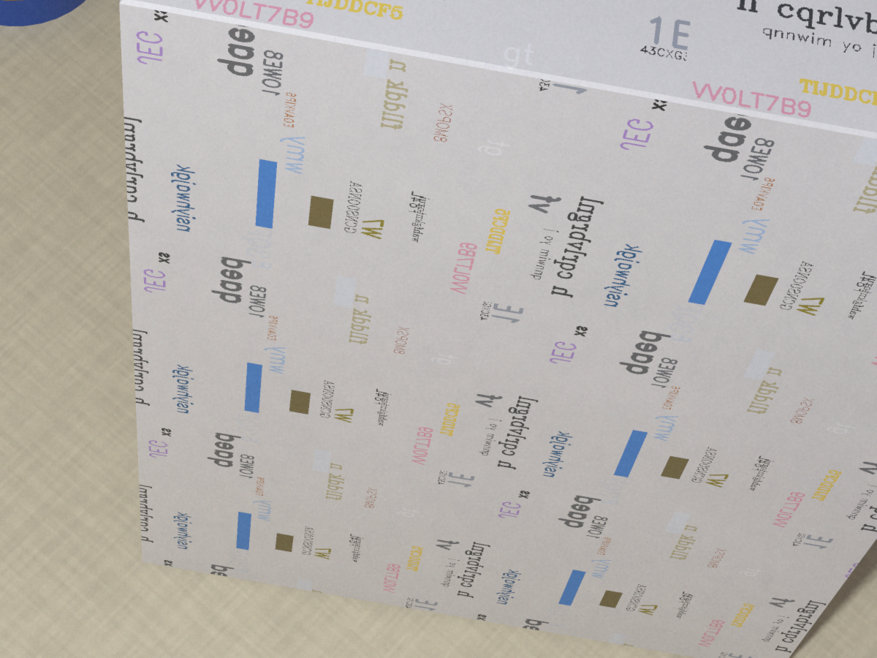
the surface at (647,607) camera distance: 65 centimetres
depth to the surface at (758,270): 48 centimetres
the surface at (88,394) depth (from camera): 70 centimetres
the surface at (770,525) depth value: 59 centimetres
estimated depth of the surface at (564,121): 44 centimetres
measured depth of the surface at (129,46): 44 centimetres
Euclidean distance the surface at (647,607) to the surface at (564,121): 25 centimetres
camera depth of the surface at (497,637): 68 centimetres
